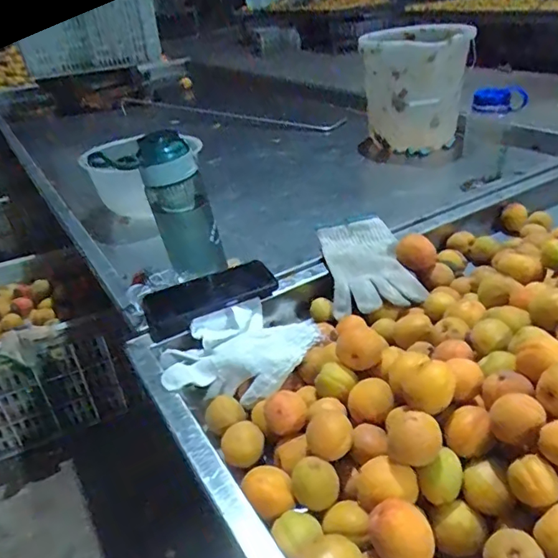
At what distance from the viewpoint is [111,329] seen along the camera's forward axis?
1018 millimetres

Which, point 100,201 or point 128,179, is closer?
point 128,179

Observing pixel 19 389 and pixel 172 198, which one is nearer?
pixel 172 198

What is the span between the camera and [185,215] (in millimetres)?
662

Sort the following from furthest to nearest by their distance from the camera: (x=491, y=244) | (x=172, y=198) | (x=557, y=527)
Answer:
(x=491, y=244)
(x=172, y=198)
(x=557, y=527)

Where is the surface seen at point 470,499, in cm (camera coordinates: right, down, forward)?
(15.4, 17.8, 39.4)

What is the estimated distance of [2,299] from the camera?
3.745ft

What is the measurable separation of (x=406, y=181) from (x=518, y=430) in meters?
0.920

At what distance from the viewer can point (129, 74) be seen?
173.8 centimetres

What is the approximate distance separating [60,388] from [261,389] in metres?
0.704

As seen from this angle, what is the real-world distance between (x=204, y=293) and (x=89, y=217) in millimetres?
752

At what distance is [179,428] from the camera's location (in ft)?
1.555

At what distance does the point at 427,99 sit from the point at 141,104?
3.533 feet

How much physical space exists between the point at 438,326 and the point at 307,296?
20.4cm

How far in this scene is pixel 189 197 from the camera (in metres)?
0.668

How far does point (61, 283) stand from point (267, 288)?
69.7 cm

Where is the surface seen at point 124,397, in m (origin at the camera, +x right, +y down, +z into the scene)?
(-0.358, 0.274, 1.127)

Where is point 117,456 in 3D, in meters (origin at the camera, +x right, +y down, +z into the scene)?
(-0.386, 0.423, 1.163)

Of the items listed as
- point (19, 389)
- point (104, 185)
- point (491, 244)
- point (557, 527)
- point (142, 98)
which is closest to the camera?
point (557, 527)

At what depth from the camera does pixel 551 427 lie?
0.357 m

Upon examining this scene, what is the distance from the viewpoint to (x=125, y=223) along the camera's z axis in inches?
38.17

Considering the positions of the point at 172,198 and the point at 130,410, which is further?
the point at 130,410

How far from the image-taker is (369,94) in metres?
1.171
